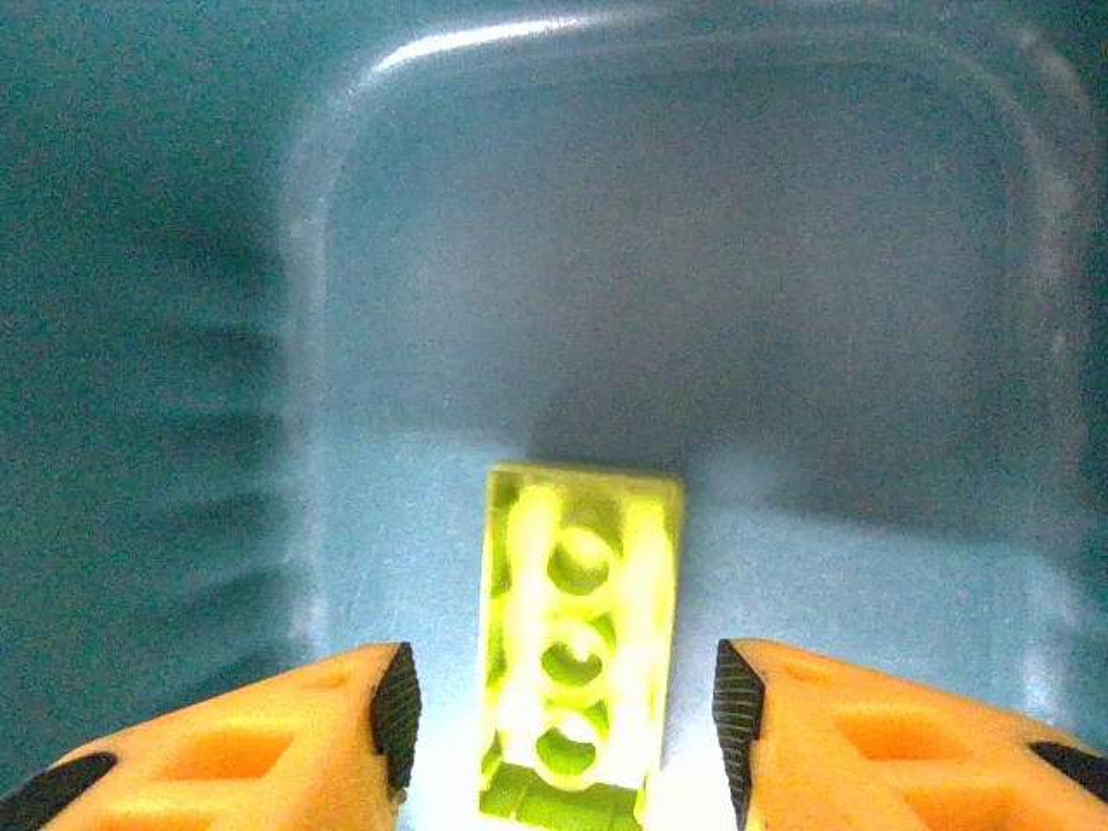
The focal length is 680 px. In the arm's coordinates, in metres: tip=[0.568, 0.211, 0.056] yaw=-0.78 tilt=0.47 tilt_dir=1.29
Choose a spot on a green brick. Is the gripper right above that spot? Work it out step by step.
Green brick: pixel (580, 667)
Spot straight below the gripper: (591, 629)
Offset right in the image ≈ -0.002 m
Offset up in the image ≈ -0.008 m
Image right, in the arm's axes = (cos(yaw), sin(yaw)) = (cos(-0.78), sin(-0.78)) = (0.711, -0.703)
Image up, in the arm's axes = (-sin(yaw), cos(yaw)) = (0.703, 0.711)
Move = offset right × image right + offset up × image up = -0.002 × (0.711, -0.703) + (-0.008) × (0.703, 0.711) = (-0.007, -0.004) m
New position = tip + move = (0.568, 0.211) + (-0.007, -0.004) = (0.561, 0.207) m
Length of the move = √((-0.007)² + (-0.004)²) = 0.008 m
Lined up (within 0.02 m)? 0.008 < 0.02, so yes
